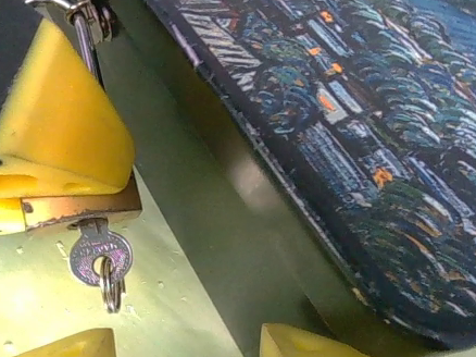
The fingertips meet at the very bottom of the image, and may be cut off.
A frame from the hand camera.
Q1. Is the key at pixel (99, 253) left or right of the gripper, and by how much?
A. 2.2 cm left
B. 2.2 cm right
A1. A. 2.2 cm left

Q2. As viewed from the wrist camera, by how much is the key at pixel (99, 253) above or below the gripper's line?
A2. 1.0 cm up

